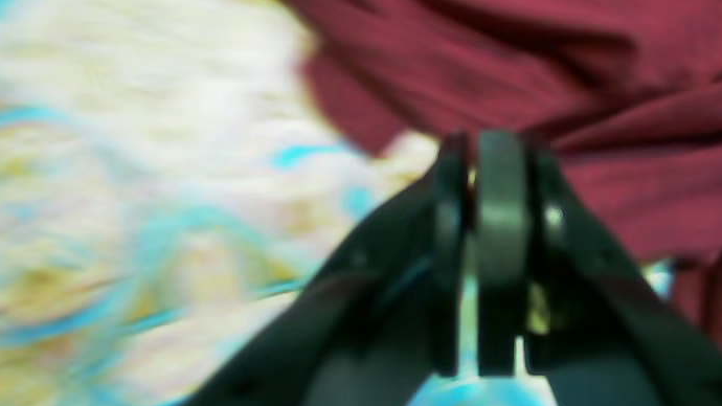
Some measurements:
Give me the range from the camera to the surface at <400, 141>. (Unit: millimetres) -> Approx. 231 mm
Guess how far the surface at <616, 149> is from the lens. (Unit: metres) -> Approx. 0.215 m
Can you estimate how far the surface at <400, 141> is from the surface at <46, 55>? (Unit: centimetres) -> Approx. 14.8 cm
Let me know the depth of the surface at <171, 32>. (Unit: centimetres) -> Approx. 25.6 cm
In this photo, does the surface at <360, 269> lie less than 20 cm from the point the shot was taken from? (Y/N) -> Y
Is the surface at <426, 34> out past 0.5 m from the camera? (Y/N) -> N
